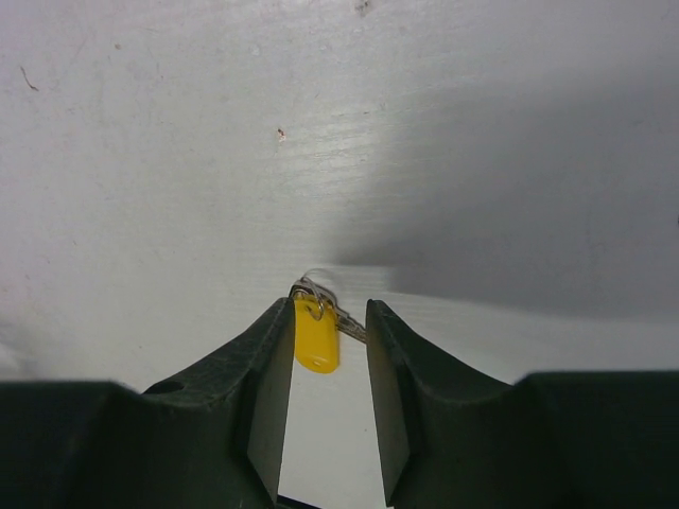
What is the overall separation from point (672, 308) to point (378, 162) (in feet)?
0.323

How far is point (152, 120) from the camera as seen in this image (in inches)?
6.11

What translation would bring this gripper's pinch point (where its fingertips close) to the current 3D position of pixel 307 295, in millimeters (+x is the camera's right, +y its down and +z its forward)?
(-10, -1, 28)

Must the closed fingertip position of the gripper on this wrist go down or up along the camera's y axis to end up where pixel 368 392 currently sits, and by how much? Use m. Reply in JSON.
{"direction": "down", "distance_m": 0.050}

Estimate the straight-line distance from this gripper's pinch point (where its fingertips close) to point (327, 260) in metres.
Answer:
0.021

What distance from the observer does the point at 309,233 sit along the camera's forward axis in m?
0.159

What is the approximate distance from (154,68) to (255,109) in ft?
0.129

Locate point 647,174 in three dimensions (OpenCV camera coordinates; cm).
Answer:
(7.9, -2.0, 10.6)

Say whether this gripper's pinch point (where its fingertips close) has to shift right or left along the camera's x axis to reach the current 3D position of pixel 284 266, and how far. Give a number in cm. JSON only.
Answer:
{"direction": "left", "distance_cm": 1.9}

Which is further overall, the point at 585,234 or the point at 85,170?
the point at 85,170

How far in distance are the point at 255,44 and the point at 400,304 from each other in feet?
0.340

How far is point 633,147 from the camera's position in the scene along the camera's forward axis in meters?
0.103

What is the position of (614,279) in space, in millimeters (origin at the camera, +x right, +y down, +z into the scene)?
(84, 8, 125)

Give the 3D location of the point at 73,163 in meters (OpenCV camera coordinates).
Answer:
(-0.119, -0.040, 0.187)

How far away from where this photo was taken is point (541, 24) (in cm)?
9.6

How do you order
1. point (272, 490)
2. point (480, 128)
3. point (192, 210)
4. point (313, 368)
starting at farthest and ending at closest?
point (313, 368), point (192, 210), point (480, 128), point (272, 490)

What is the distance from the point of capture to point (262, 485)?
82 mm

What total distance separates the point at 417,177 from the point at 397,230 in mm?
22

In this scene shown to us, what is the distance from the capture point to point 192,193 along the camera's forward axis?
0.557ft

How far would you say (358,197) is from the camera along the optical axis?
14.2cm

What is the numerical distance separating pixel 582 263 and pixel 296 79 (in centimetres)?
10.3

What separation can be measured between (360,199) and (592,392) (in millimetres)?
114

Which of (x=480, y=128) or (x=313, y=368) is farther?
(x=313, y=368)

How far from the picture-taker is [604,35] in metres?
0.093

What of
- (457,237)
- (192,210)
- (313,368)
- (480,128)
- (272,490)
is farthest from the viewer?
(313,368)

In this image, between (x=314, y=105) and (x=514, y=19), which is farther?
(x=314, y=105)

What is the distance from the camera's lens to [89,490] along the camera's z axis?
0.103 feet
